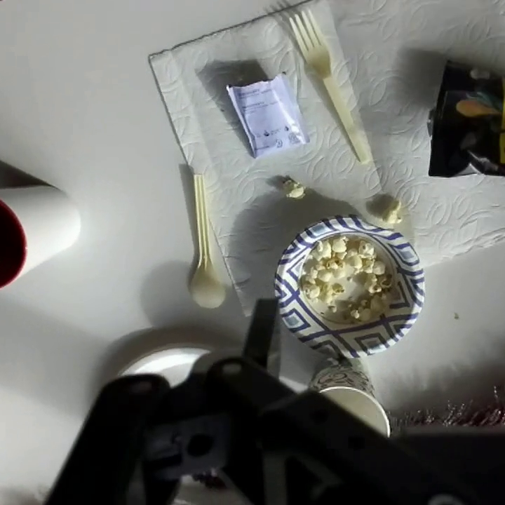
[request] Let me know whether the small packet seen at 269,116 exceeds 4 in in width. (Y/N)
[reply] N
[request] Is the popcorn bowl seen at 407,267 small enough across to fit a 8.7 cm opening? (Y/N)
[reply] N
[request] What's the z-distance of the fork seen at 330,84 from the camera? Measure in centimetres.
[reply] 50.5 cm
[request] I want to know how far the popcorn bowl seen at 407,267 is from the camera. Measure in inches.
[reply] 20.3 in
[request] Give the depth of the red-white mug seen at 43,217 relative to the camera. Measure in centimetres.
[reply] 48.1 cm
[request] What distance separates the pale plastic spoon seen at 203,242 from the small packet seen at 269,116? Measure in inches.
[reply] 5.9 in
